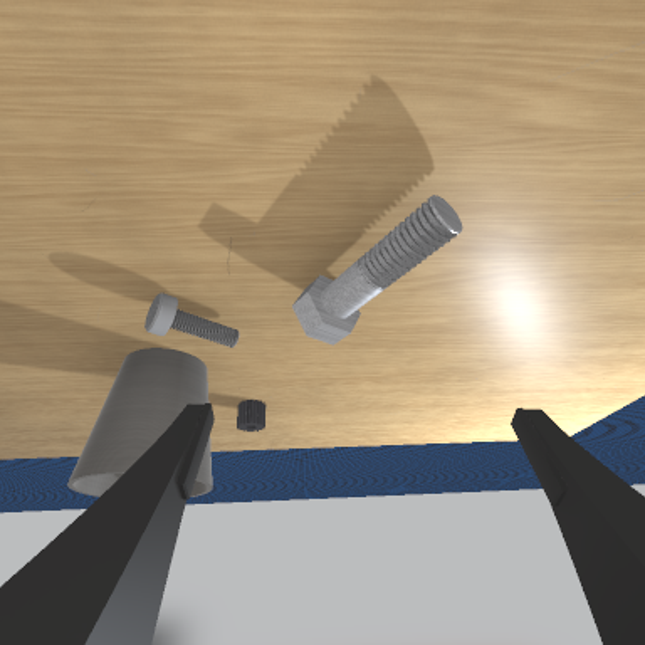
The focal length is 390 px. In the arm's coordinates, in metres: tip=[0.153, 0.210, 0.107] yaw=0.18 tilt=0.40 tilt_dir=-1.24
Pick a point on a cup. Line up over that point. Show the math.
Cup: at (141, 417)
Where the gripper would land: (335, 162)
Gap right in the picture ≈ -0.114 m
Gap up in the picture ≈ -0.132 m
Picture right, in the arm's axes = (cos(yaw), sin(yaw)) = (cos(0.18), sin(0.18)) = (0.984, 0.179)
Picture up, in the arm's axes = (-sin(yaw), cos(yaw)) = (-0.179, 0.984)
Move = gap right × picture right + gap up × picture up = -0.114 × (0.984, 0.179) + (-0.132) × (-0.179, 0.984) = (-0.089, -0.150) m
New position = tip + move = (0.153, 0.210) + (-0.089, -0.150) = (0.064, 0.060) m
Length of the move = √((-0.089)² + (-0.150)²) = 0.174 m
Already lined up (within 0.02 m)? 0.174 ≥ 0.02, so no
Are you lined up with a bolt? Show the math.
Bolt: at (375, 271)
Where the gripper would land: (335, 162)
Gap right in the picture ≈ 0.018 m
Gap up in the picture ≈ -0.042 m
Picture right, in the arm's axes = (cos(yaw), sin(yaw)) = (cos(0.18), sin(0.18)) = (0.984, 0.179)
Picture up, in the arm's axes = (-sin(yaw), cos(yaw)) = (-0.179, 0.984)
Move = gap right × picture right + gap up × picture up = 0.018 × (0.984, 0.179) + (-0.042) × (-0.179, 0.984) = (0.025, -0.038) m
New position = tip + move = (0.153, 0.210) + (0.025, -0.038) = (0.178, 0.172) m
Length of the move = √(0.025² + (-0.038)²) = 0.045 m
Lined up (within 0.02 m)? 0.045 ≥ 0.02, so no
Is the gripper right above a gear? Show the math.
Gear: at (251, 415)
Where the gripper would land: (335, 162)
Gap right in the picture ≈ -0.067 m
Gap up in the picture ≈ -0.235 m
Picture right, in the arm's axes = (cos(yaw), sin(yaw)) = (cos(0.18), sin(0.18)) = (0.984, 0.179)
Picture up, in the arm's axes = (-sin(yaw), cos(yaw)) = (-0.179, 0.984)
Move = gap right × picture right + gap up × picture up = -0.067 × (0.984, 0.179) + (-0.235) × (-0.179, 0.984) = (-0.024, -0.243) m
New position = tip + move = (0.153, 0.210) + (-0.024, -0.243) = (0.129, -0.033) m
Length of the move = √((-0.024)² + (-0.243)²) = 0.244 m
Lined up (within 0.02 m)? 0.244 ≥ 0.02, so no
